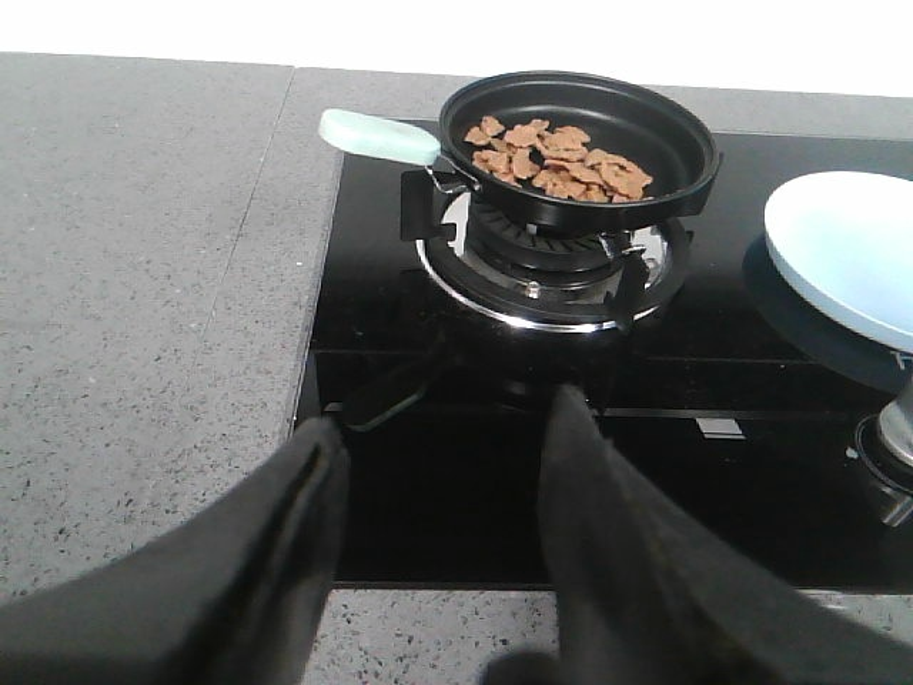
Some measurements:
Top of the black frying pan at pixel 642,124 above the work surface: 4.8in.
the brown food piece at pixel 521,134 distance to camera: 17.3in.
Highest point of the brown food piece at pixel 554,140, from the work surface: 3.1in.
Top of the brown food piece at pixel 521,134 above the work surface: 3.1in.
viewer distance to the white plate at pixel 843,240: 19.8in.
